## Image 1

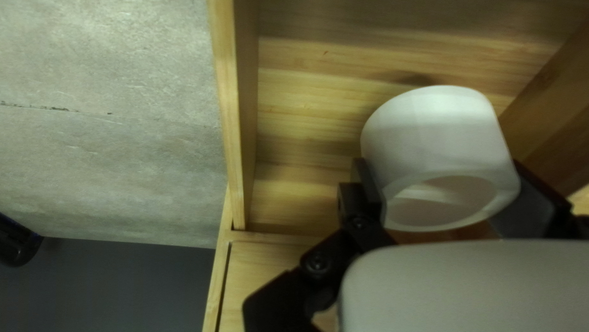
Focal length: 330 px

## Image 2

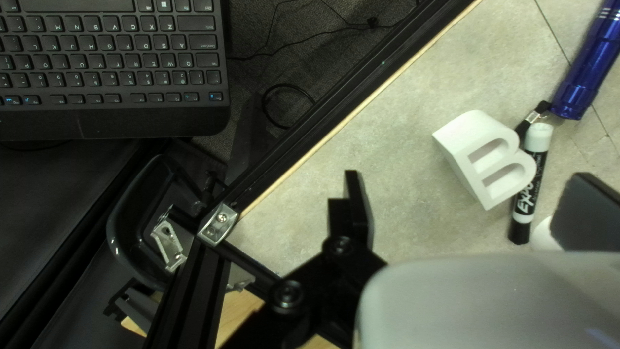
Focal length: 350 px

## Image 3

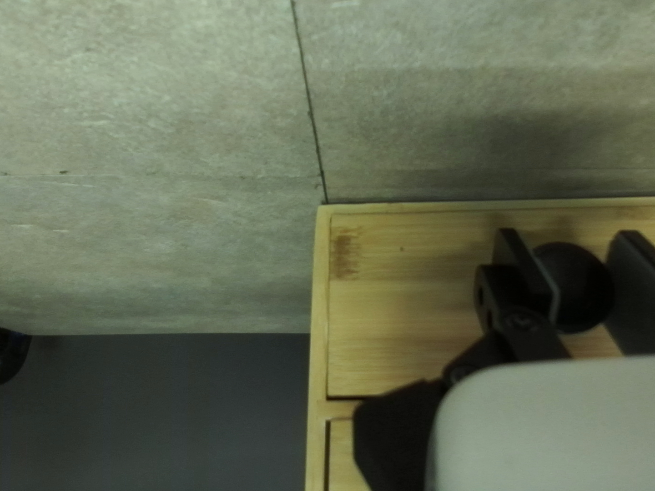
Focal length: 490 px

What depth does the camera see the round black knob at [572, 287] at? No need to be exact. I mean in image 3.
about 148 millimetres
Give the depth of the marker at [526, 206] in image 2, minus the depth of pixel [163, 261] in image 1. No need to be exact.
-186 millimetres
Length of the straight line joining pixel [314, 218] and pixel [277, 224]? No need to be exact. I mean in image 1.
about 25 millimetres
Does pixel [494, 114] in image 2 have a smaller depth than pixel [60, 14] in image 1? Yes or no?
no
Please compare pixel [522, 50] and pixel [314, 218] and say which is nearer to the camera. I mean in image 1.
pixel [522, 50]
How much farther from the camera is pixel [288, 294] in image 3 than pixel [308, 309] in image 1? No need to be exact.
244 millimetres
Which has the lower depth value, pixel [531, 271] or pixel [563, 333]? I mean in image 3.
pixel [531, 271]
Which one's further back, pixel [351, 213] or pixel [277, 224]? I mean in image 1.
pixel [277, 224]
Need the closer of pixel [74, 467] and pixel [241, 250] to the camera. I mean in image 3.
pixel [241, 250]
